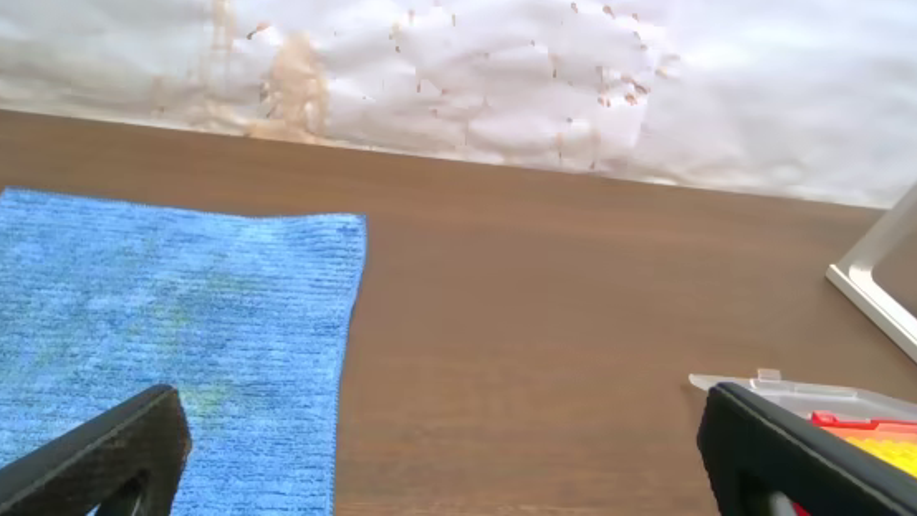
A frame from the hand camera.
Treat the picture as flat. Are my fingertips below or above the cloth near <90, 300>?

In the picture, the fingertips are below the cloth near <90, 300>.

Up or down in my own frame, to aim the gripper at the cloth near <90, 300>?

Move the gripper down.

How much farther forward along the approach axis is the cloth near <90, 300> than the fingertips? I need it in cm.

20.2 centimeters along the approach axis.

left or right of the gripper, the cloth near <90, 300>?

The cloth near <90, 300>? left.

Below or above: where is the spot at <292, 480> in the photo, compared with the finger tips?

In the photo, the spot at <292, 480> is below the finger tips.

